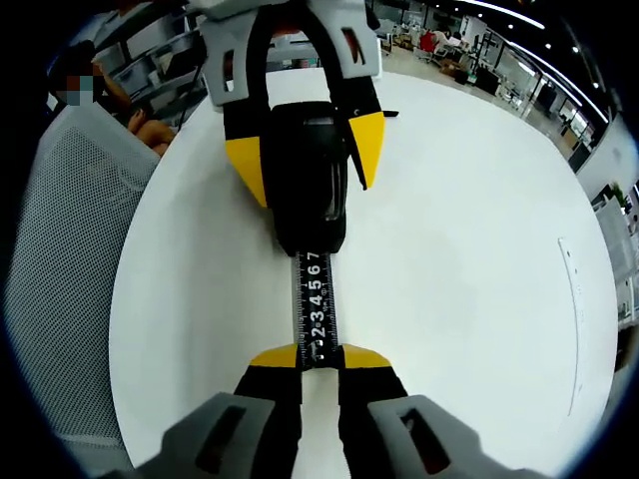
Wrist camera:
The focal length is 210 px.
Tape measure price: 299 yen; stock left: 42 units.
Tell me the distance from the viewpoint to the point at 358,326. Measure in cm. Tell me briefly. Roughly 13.0 centimeters from the viewpoint.
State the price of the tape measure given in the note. 299 yen
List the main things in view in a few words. Tape measure, two grippers, white table, mesh chair
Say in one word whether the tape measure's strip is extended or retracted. Extended
The blade at 315,304 or the case at 311,170: which one is nearer the camera? Answer in a sentence. The case is nearer.
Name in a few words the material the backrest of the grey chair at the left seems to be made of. Woven mesh fabric
